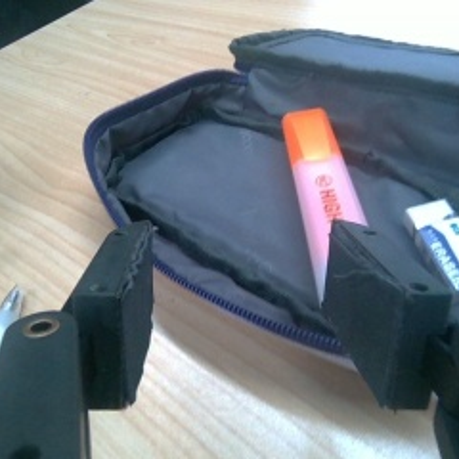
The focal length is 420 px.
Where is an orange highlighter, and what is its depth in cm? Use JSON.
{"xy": [316, 196], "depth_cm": 18.1}
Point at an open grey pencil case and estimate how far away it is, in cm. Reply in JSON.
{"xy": [203, 180], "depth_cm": 22.6}
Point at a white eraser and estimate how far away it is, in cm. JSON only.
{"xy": [458, 245], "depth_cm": 16.0}
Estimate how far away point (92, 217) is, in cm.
23.6
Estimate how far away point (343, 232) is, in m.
0.094
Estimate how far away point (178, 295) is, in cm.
19.1
